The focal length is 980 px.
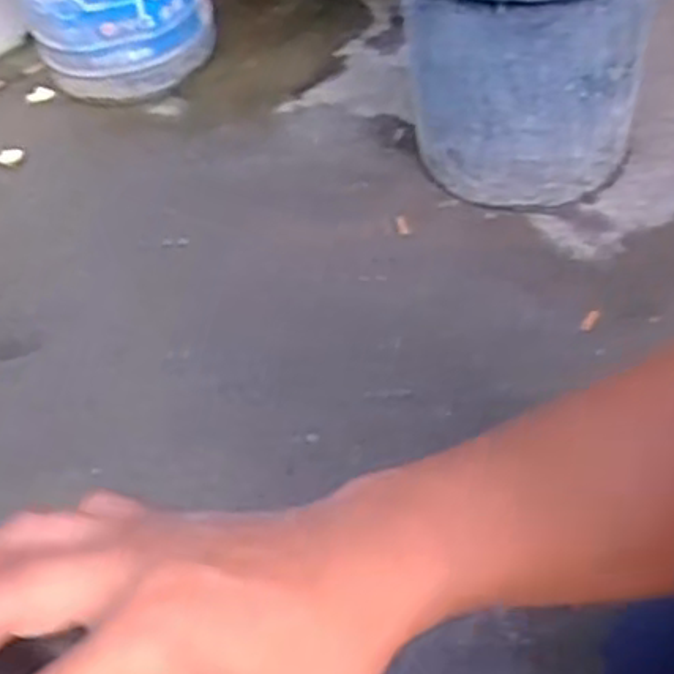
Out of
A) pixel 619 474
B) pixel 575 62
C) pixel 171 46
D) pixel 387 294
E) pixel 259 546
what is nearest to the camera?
pixel 259 546

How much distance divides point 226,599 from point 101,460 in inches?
31.85

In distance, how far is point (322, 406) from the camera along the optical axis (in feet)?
3.481

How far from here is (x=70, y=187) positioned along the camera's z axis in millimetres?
1357

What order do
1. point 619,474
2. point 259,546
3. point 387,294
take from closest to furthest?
point 259,546 < point 619,474 < point 387,294

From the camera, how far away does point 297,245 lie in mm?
1273

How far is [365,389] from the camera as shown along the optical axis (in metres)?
1.068

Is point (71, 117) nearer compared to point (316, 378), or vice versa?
point (316, 378)

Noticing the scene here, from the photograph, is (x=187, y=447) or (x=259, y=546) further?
(x=187, y=447)

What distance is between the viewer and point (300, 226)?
1310 millimetres

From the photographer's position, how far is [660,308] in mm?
1121

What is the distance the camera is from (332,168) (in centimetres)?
135.6

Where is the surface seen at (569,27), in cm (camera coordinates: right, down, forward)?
(24.1, -32.1, 100.5)

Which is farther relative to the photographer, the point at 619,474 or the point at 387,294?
the point at 387,294

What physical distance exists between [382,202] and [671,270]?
1.187 ft

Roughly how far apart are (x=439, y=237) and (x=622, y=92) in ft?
0.906

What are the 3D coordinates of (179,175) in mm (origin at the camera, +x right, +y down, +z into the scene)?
(-222, -226, 1374)

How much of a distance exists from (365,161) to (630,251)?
39.2 centimetres

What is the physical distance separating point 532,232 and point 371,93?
0.356 m

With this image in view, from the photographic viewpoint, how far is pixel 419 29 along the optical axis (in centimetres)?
108.2

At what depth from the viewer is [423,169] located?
1.262 metres

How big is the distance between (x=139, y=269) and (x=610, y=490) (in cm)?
94.7

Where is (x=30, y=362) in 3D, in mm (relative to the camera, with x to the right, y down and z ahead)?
(-355, 29, 1144)
